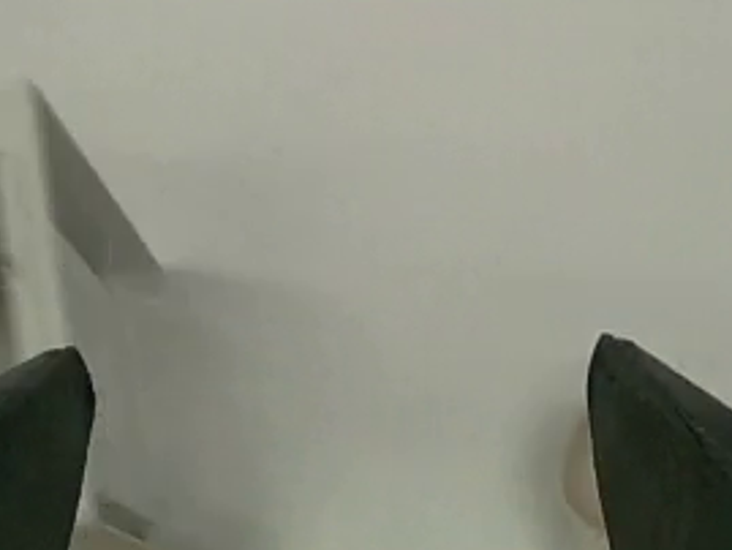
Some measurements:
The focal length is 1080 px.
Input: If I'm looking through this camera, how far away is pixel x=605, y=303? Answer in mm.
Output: 373
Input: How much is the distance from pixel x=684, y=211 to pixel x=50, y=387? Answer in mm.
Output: 297
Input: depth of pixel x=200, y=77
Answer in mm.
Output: 418
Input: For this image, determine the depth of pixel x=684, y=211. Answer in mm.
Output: 384
